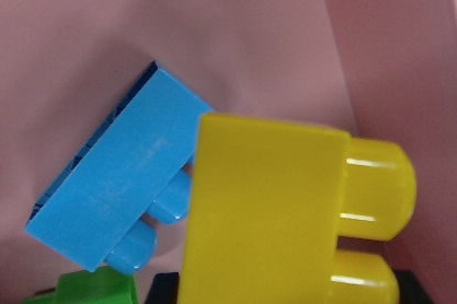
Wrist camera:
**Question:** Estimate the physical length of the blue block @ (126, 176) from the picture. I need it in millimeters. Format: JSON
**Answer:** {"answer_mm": 95}

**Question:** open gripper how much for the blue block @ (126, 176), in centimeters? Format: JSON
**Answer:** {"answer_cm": 5.7}

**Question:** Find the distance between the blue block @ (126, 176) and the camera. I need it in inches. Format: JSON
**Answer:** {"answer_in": 9.1}

